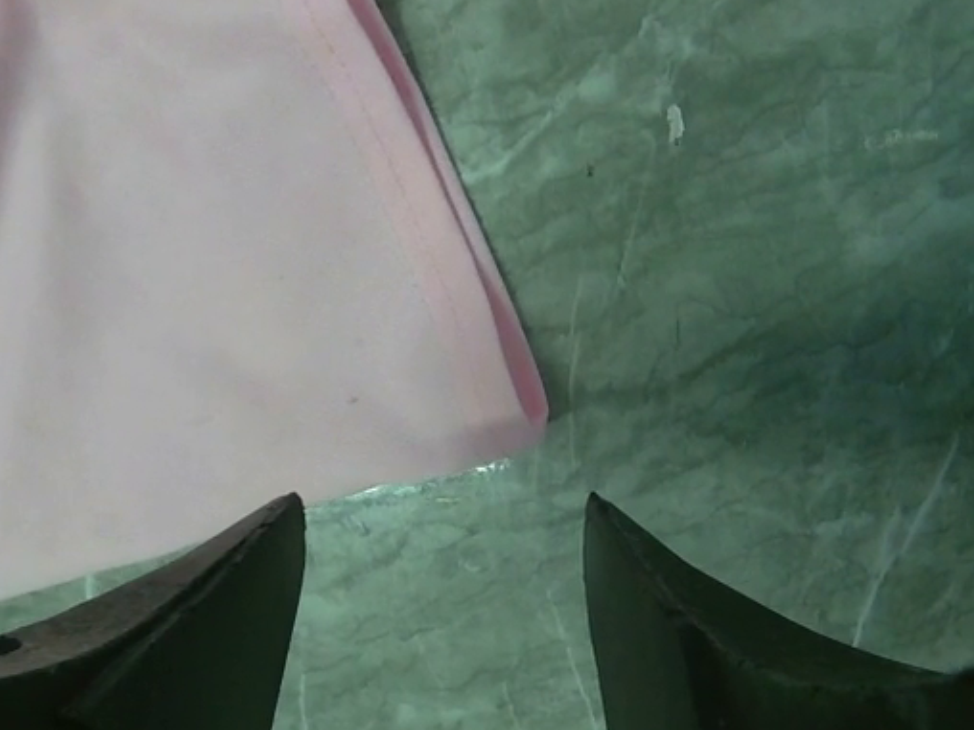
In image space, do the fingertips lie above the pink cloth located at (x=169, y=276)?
No.
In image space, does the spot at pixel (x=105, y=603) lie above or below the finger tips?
Below.
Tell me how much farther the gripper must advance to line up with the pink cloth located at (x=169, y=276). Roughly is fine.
8 centimeters.
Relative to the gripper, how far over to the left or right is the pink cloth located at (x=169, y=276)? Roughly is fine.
Left 8 centimeters.
